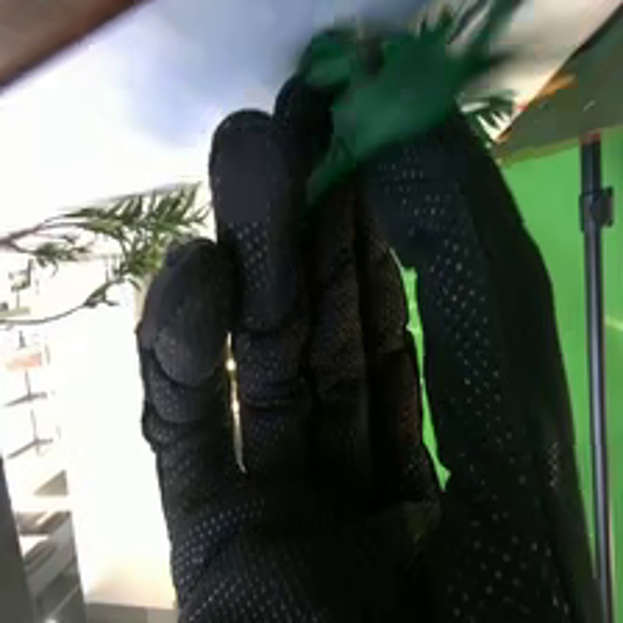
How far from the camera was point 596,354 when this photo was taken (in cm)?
45.0

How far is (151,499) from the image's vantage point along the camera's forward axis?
2804mm

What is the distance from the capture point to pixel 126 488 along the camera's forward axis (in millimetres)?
2858

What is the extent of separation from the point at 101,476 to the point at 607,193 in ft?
11.76

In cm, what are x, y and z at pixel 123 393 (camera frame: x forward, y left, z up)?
(278.2, 170.0, -42.3)

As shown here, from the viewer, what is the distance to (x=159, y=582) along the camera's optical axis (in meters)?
2.86

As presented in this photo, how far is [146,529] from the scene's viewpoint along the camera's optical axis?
284.5 centimetres

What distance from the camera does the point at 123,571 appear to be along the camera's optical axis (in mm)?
2941

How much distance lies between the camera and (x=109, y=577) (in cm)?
298.3

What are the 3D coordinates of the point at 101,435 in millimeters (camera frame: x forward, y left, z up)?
(2875, 1965, -654)

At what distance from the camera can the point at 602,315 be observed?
1.467ft

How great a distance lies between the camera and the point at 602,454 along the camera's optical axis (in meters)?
0.46

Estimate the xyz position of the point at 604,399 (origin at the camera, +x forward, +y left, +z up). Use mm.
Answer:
(456, -424, -74)
